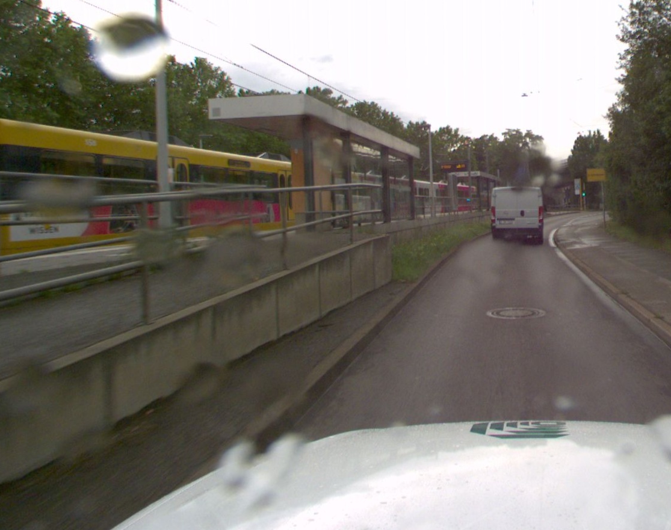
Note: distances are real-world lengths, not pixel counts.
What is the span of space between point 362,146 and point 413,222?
534 cm

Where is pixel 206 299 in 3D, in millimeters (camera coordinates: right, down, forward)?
(-999, 266, 5564)

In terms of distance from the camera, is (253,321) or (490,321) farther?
(490,321)

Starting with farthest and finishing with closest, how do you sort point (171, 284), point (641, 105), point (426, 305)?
point (641, 105), point (426, 305), point (171, 284)

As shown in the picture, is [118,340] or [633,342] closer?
[118,340]

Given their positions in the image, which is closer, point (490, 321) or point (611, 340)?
point (611, 340)

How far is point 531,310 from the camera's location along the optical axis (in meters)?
8.15

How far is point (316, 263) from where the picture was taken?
7.53 meters

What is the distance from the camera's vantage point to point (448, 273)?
42.1 ft

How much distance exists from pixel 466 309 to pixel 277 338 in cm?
311

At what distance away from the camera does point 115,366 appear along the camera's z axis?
434cm

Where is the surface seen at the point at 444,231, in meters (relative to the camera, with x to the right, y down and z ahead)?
(4.23, -1.25, 22.46)

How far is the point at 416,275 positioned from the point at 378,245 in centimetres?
138

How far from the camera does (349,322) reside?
293 inches

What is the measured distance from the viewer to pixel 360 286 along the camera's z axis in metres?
9.16

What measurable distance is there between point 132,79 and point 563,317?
4766cm

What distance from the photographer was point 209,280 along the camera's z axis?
6.61m

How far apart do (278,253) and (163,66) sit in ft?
9.15

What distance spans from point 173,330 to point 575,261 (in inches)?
445

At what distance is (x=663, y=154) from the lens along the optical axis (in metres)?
15.0

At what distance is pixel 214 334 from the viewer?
5.36 m

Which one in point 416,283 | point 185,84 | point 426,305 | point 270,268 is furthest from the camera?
point 185,84

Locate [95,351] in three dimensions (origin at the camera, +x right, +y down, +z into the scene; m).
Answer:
(-1.35, 0.49, 4.20)
